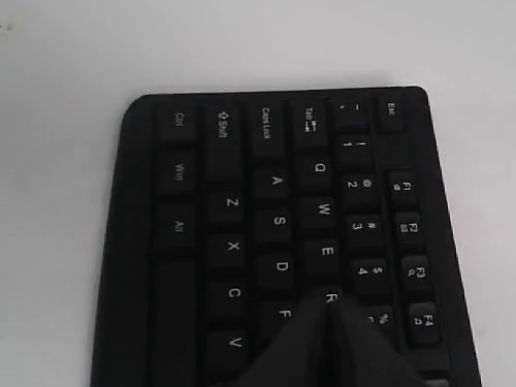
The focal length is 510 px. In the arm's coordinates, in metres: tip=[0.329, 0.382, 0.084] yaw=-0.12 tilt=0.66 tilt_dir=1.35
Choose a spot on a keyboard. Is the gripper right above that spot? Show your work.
Keyboard: at (256, 200)
Going straight down, the gripper lands at: (303, 365)
Error right in the picture: about -0.022 m
Error up in the picture: about 0.064 m
Picture right, in the arm's axes = (cos(yaw), sin(yaw)) = (cos(-0.12), sin(-0.12)) = (0.993, -0.120)
Picture up, in the arm's axes = (-sin(yaw), cos(yaw)) = (0.120, 0.993)
Move = error right * picture right + error up * picture up = -0.022 * (0.993, -0.120) + 0.064 * (0.120, 0.993) = (-0.014, 0.066) m
Target = tip + move = (0.329, 0.382) + (-0.014, 0.066) = (0.315, 0.448) m
Length of the move = sqrt((-0.014)^2 + 0.066^2) = 0.067 m
Lined up (within 0.02 m)? 0.067 >= 0.02, so no
